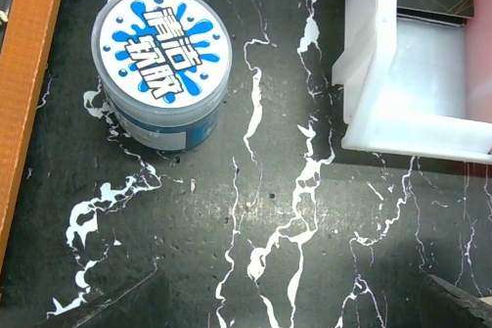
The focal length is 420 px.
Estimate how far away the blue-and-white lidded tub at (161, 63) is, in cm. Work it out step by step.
True size ≈ 6.0 cm
Opposite edges: (97, 70), (230, 70)
Size in the image = 230 - 97 = 133 px
Distance = focal length · true size / size in the image = 420 · 6.0 / 133 = 18.9 cm
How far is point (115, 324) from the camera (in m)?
0.106
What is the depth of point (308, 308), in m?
0.278
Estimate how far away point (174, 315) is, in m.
0.256
